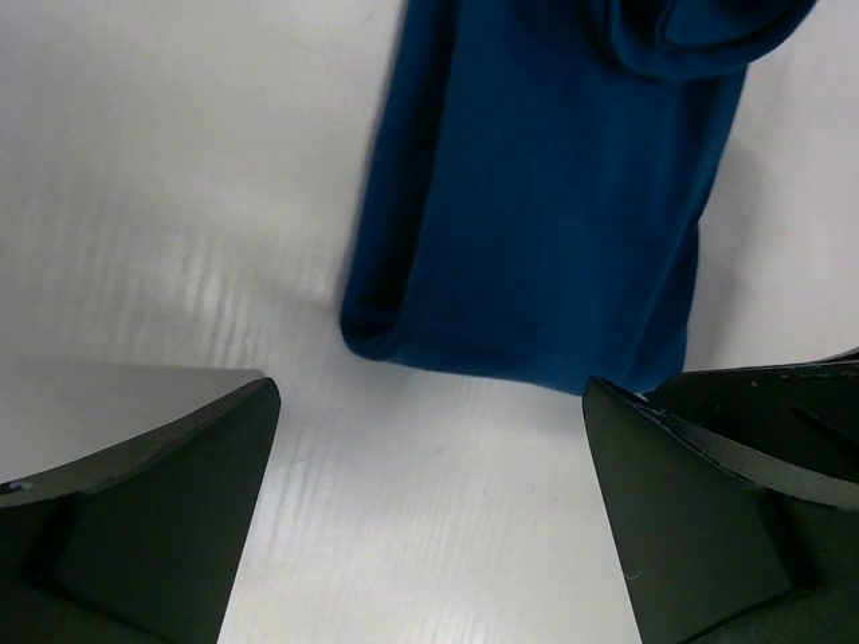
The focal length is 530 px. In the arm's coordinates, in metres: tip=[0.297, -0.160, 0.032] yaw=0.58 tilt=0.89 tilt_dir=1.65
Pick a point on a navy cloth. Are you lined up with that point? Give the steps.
Navy cloth: at (553, 130)
Going straight down, the gripper lands at: (387, 374)
Offset right in the image ≈ 0.051 m
Offset up in the image ≈ 0.078 m
Image right, in the arm's axes = (cos(yaw), sin(yaw)) = (cos(0.58), sin(0.58)) = (0.836, 0.548)
Image up, in the arm's axes = (-sin(yaw), cos(yaw)) = (-0.548, 0.836)
Move = offset right × image right + offset up × image up = 0.051 × (0.836, 0.548) + 0.078 × (-0.548, 0.836) = (0.000, 0.093) m
Goal = tip + move = (0.297, -0.160) + (0.000, 0.093) = (0.297, -0.067) m
Length of the move = √(0.000² + 0.093²) = 0.093 m
Lined up (within 0.02 m)? 0.093 ≥ 0.02, so no
